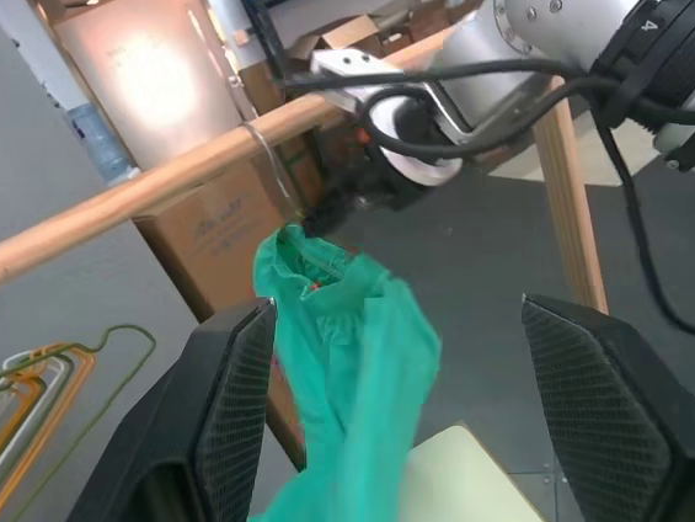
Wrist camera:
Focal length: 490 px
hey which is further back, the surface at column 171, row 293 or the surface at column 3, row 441 surface at column 171, row 293
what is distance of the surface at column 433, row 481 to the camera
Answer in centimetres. 41.4
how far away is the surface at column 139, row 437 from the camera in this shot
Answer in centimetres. 6.4
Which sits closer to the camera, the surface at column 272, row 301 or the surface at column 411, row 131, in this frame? surface at column 272, row 301
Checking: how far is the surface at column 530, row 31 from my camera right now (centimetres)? 23.7
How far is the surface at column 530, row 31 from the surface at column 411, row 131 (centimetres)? 7.8
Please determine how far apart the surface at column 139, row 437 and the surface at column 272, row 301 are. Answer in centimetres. 4.8
